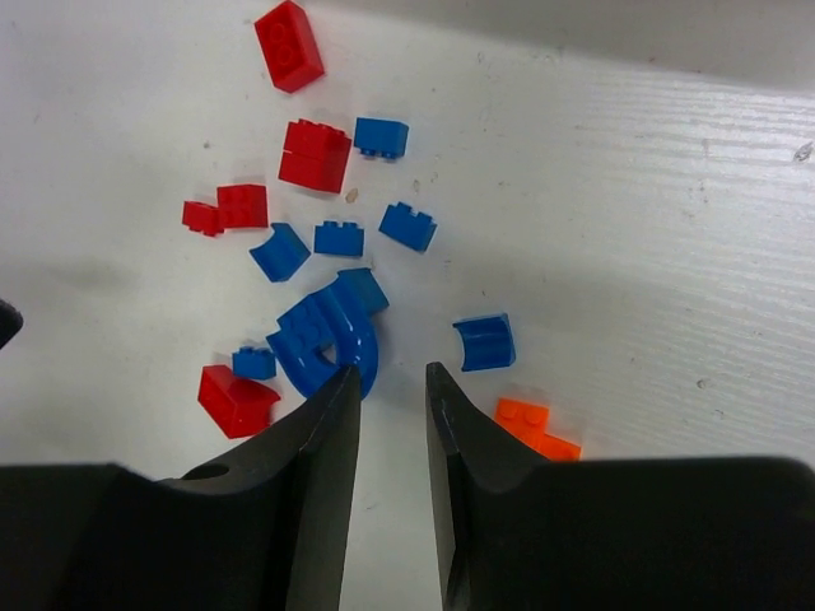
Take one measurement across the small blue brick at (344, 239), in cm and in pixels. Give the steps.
Physical span ≈ 1.8 cm
Opposite edges: (314, 237), (364, 241)
Span in pixels = √((364 − 314)² + (241 − 237)²) = 50 px
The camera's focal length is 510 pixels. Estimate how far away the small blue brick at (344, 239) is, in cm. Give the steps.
Distance from the camera = focal length × physical span ÷ span in pixels = 510 × 1.8 ÷ 50 = 18.4 cm
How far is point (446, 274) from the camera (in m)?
0.17
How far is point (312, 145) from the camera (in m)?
0.16
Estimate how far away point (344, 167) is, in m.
0.17
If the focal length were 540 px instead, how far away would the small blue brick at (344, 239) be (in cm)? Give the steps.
Distance from the camera = focal length × physical span ÷ span in pixels = 540 × 1.8 ÷ 50 = 19.4 cm
